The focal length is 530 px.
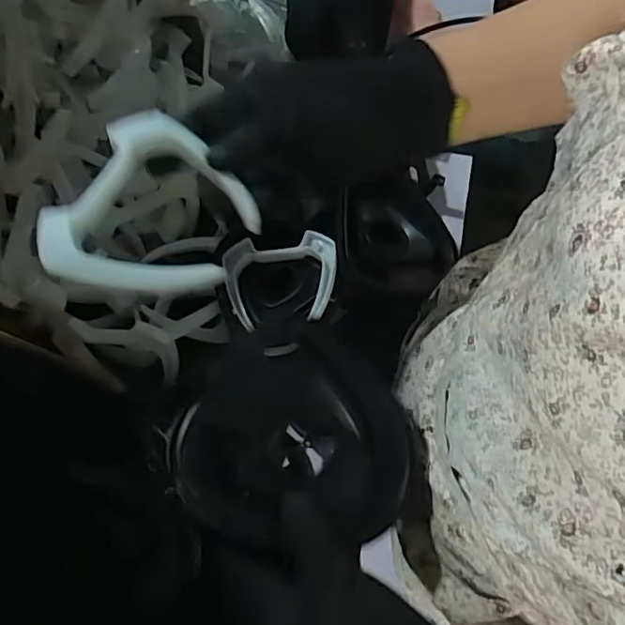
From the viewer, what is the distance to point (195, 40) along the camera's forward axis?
0.576 m

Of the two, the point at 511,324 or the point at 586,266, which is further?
the point at 511,324

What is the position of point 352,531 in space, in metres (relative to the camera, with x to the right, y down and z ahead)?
(0.024, 0.130, 0.315)

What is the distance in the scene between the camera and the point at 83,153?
50.0cm

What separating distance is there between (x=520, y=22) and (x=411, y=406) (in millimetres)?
251

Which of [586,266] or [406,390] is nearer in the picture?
[586,266]

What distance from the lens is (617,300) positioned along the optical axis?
0.577 ft

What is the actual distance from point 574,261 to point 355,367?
301mm

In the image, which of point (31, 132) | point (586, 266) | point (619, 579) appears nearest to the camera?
point (619, 579)

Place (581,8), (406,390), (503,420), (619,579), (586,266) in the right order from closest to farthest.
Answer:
1. (619,579)
2. (586,266)
3. (503,420)
4. (581,8)
5. (406,390)

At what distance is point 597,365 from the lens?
0.194 metres

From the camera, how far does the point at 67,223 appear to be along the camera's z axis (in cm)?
27.8

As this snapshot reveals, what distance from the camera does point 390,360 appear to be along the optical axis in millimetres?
489

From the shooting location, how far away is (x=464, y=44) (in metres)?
0.306

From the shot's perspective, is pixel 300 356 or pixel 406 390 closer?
pixel 406 390

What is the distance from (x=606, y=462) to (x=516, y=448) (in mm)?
66

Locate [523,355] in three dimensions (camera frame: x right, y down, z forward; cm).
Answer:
(9.3, 1.9, 23.4)

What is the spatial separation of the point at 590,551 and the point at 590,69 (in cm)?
19.1

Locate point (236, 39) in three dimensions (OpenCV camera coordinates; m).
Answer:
(-0.096, -0.343, 0.668)

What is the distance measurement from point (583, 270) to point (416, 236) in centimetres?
35.0

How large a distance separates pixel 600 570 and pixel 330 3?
2.160 feet

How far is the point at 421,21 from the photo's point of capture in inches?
27.10

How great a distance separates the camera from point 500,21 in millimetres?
312
